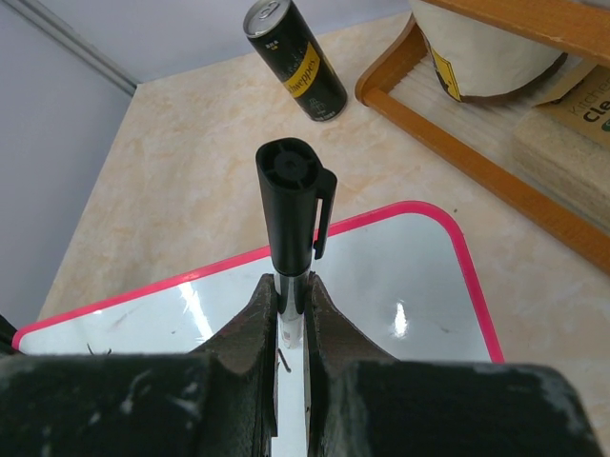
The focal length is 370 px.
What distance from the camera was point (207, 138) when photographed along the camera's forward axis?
1.937 ft

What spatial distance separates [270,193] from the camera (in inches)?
2.85

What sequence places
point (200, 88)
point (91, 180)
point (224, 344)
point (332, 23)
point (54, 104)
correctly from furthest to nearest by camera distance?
1. point (91, 180)
2. point (54, 104)
3. point (200, 88)
4. point (332, 23)
5. point (224, 344)

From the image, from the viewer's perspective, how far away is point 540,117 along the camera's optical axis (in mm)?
267

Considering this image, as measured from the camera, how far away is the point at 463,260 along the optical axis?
17.8 centimetres

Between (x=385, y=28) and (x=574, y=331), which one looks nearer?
(x=574, y=331)

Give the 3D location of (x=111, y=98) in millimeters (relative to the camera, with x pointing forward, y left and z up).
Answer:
(801, 419, 289)

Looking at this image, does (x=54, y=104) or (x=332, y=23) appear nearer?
(x=332, y=23)

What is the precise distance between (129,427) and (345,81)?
499 mm

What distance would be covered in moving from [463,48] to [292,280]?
0.902 feet

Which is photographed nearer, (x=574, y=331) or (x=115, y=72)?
(x=574, y=331)

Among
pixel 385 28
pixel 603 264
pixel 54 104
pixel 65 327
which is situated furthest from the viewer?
pixel 54 104

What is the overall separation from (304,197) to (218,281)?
6.65 inches

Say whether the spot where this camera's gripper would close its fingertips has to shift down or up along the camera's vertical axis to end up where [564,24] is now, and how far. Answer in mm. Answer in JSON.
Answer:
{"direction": "up", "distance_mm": 128}

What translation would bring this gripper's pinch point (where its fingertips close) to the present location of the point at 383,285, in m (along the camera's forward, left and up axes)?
(0.044, -0.045, -0.008)

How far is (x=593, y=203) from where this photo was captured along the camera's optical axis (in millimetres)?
255

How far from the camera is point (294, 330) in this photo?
144 millimetres

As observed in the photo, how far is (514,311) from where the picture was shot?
29.2cm

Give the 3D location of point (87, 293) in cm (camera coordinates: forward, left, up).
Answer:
(60.8, 35.7, -10.2)

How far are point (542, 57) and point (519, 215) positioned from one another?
0.419 ft

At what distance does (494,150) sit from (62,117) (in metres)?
0.769

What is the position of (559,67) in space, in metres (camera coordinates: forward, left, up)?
(0.317, -0.219, 0.142)

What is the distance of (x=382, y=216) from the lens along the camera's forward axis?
191 mm

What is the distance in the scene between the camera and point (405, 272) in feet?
0.619

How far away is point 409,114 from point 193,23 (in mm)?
433

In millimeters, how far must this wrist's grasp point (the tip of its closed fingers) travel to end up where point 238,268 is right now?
85

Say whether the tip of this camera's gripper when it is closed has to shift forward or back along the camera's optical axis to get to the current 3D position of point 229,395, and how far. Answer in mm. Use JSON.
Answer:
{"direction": "back", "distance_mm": 101}
